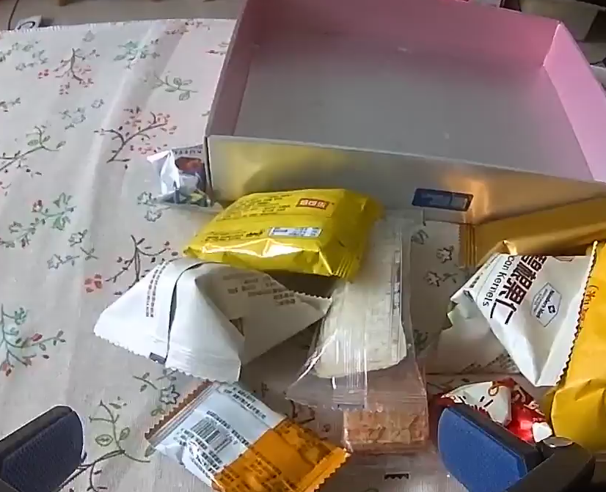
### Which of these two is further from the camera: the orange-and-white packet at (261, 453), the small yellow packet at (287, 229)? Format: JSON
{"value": "small yellow packet"}

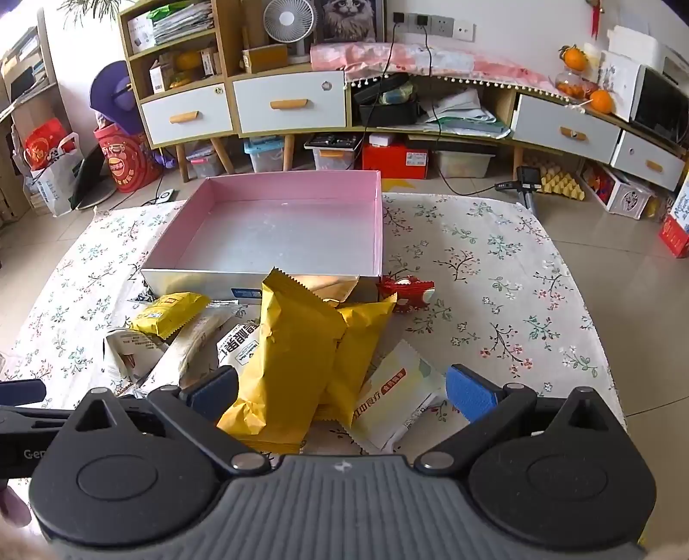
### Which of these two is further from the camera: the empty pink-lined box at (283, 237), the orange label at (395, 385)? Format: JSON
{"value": "empty pink-lined box"}

